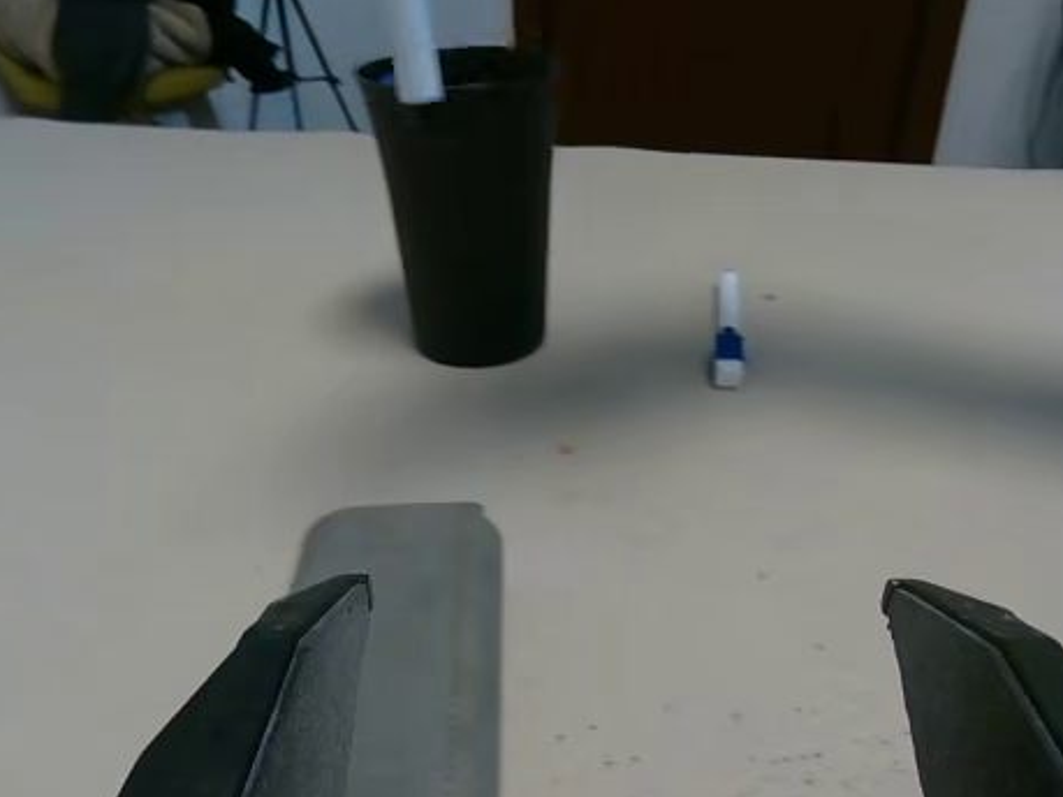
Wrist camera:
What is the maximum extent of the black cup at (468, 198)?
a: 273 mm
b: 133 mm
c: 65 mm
b: 133 mm
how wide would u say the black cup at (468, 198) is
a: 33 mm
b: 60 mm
b: 60 mm
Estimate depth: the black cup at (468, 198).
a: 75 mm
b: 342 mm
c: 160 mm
b: 342 mm
